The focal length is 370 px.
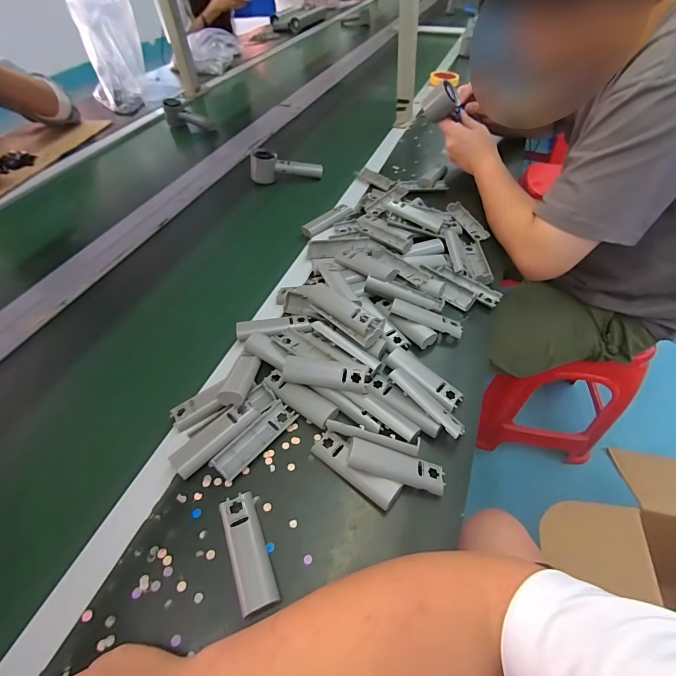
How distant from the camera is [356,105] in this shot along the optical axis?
1241 millimetres

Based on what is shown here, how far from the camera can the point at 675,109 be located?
479 mm

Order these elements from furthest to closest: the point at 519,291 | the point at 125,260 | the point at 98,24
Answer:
the point at 98,24, the point at 519,291, the point at 125,260

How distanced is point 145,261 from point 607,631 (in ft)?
2.436

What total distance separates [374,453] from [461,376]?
22.0 centimetres

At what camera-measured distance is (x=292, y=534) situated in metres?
0.366

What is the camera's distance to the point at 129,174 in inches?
57.89

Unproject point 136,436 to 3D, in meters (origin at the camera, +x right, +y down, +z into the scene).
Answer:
(-0.255, 0.125, 0.463)

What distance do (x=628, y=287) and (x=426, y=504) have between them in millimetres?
615

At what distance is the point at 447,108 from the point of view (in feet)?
2.503

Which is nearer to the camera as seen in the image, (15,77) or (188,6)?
(15,77)

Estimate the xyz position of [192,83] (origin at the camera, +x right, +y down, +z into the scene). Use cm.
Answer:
(-51.0, -89.2, 128.8)

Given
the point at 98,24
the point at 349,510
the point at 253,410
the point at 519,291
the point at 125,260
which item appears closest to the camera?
the point at 349,510

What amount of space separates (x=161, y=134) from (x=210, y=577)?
164.5cm

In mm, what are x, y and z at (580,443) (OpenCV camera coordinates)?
(740, 321, 1120)

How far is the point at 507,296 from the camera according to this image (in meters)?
0.768

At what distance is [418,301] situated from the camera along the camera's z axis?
0.536 metres

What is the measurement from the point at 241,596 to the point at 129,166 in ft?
5.363

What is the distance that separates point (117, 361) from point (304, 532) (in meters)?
0.358

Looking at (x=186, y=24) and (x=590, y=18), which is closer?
(x=590, y=18)

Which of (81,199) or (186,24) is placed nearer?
(81,199)

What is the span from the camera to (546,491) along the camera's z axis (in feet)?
3.885

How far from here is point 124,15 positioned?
1.220 meters
